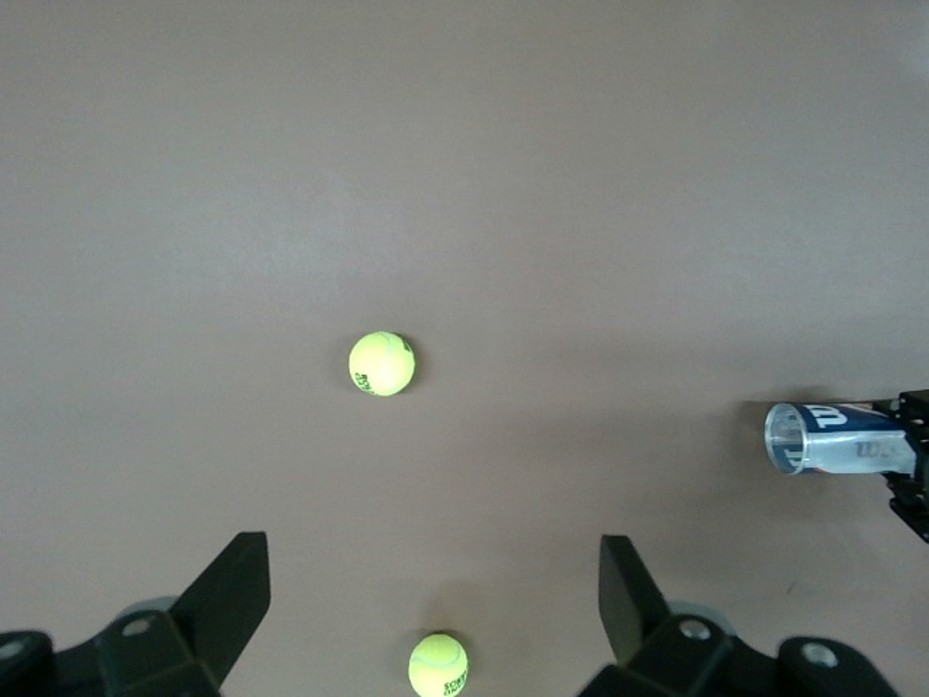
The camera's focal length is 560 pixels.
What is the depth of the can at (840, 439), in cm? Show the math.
Physical size ≈ 6.6 cm
Edge pixels: (840, 404), (840, 472)
Apparent size = 472 - 404 = 68 px
Depth = focal length * physical size / apparent size = 560 * 6.6 / 68 = 54.4 cm
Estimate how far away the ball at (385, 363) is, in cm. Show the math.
Physical size ≈ 6.8 cm
Edge pixels: (349, 363), (414, 363)
Apparent size = 414 - 349 = 65 px
Depth = focal length * physical size / apparent size = 560 * 6.8 / 65 = 58.6 cm
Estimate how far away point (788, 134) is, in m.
0.601
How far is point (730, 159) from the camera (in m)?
0.605
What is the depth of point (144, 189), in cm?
61.3
